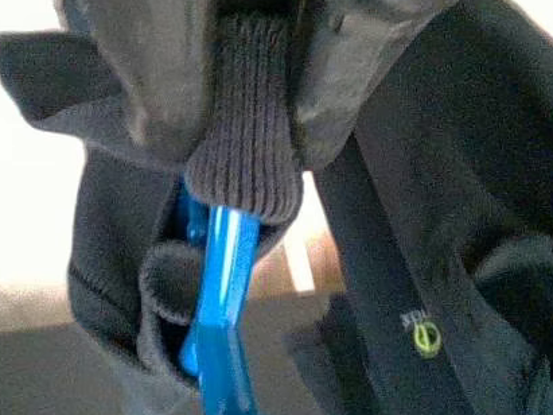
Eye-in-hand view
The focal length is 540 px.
Measured from the camera, the spot at (195, 259) is 11.7cm away.
The photo places the spot at (198, 194) at a depth of 7.4cm.
The camera sees the spot at (209, 74) at a depth of 6.5cm.
The estimated depth of the spot at (310, 90) from the camera is 7.1cm.
